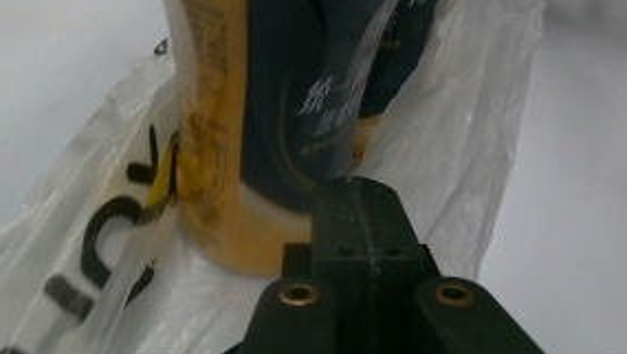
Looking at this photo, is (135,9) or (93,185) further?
(135,9)

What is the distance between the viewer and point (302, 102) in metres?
0.112

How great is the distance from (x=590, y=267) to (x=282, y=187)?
142 mm

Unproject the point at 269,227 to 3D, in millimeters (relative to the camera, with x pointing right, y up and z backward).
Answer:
(-14, -16, -147)

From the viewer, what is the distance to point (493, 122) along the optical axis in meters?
0.243

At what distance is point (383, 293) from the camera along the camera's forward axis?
79 mm

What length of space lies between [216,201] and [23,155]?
0.102m

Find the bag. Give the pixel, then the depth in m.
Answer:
(58, 286), 0.155 m

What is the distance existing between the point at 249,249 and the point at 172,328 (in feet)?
0.119

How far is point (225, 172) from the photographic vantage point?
13.2 cm

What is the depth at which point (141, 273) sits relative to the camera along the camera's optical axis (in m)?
0.164

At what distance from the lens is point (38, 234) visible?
168 millimetres

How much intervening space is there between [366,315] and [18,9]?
26.0cm

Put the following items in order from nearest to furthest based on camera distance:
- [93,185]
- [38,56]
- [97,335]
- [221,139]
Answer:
[221,139], [97,335], [93,185], [38,56]

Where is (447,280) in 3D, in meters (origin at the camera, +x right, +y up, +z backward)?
(0.021, -0.016, -0.075)

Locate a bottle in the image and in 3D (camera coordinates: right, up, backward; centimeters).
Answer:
(278, 89), at (-0.8, 2.0, -10.7)

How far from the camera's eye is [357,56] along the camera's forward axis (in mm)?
110

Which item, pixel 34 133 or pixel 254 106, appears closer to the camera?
pixel 254 106

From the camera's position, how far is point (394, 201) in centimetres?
9.8
